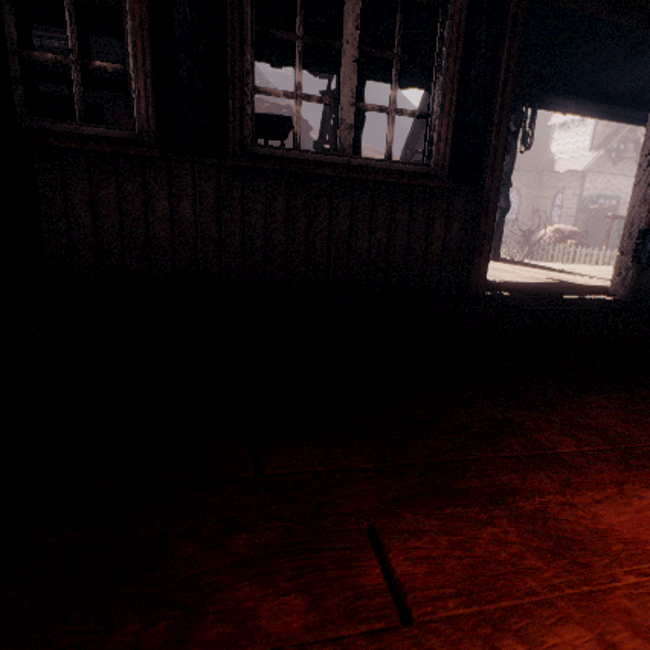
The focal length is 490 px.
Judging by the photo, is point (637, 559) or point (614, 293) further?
point (614, 293)

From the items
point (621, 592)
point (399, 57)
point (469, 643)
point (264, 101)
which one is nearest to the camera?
point (469, 643)

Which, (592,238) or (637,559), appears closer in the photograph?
(637,559)

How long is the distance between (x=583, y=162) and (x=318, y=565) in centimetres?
3245

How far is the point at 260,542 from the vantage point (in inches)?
33.8

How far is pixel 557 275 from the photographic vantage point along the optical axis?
6.30m

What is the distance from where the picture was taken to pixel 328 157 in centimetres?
359

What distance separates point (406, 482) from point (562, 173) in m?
34.3

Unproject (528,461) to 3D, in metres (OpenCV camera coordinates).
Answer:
(0.53, 0.36, 1.19)

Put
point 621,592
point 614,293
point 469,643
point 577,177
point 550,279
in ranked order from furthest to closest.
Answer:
point 577,177 > point 550,279 > point 614,293 > point 621,592 > point 469,643

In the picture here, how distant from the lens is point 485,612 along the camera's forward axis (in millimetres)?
695

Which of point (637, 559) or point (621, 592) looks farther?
point (637, 559)

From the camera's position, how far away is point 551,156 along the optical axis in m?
31.7

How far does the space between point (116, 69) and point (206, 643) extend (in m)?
3.48

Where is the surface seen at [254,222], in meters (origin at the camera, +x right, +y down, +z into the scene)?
(-0.47, -0.69, 3.59)

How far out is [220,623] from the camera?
0.68 metres

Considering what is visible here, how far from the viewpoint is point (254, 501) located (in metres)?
0.99

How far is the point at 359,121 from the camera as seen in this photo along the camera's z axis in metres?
7.19

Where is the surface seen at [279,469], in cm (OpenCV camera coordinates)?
(-10, 34, 112)

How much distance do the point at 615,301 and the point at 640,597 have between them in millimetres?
4223

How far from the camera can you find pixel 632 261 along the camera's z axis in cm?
429

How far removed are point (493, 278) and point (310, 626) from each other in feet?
17.1

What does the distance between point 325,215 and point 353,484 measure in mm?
2850
